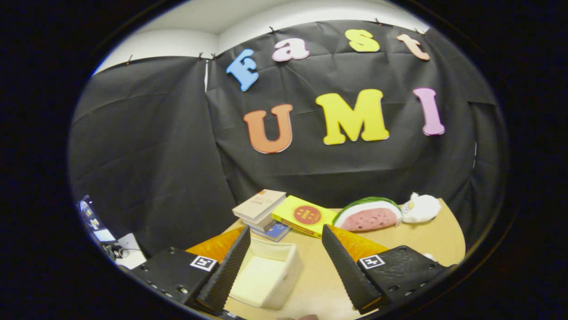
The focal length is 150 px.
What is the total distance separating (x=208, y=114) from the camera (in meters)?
0.98

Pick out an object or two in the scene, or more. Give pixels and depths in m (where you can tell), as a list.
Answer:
- yellow book (303, 216): 0.588 m
- black cloth wall (152, 154)
- watermelon-slice plush (368, 216): 0.471 m
- white plush toy (421, 208)
- table (313, 288)
- white storage box (266, 274)

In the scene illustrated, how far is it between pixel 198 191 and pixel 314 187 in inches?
30.38

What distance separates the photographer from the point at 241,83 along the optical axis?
0.87 m

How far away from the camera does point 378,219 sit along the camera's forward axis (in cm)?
45.6

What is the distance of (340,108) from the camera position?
2.300ft

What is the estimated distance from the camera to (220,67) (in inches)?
35.87

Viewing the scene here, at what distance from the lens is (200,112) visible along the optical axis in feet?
3.02

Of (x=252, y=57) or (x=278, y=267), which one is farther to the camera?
(x=252, y=57)

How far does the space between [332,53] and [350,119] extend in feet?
1.61

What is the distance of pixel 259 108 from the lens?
34.87 inches

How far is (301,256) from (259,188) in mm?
637

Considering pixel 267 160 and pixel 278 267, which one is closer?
pixel 278 267

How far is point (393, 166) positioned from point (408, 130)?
242 millimetres

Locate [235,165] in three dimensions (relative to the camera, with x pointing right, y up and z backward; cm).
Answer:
(-34.6, -4.5, -102.3)

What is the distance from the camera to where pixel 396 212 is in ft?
1.45

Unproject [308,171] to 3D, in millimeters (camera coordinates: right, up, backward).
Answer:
(143, -76, -845)

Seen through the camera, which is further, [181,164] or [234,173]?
[234,173]
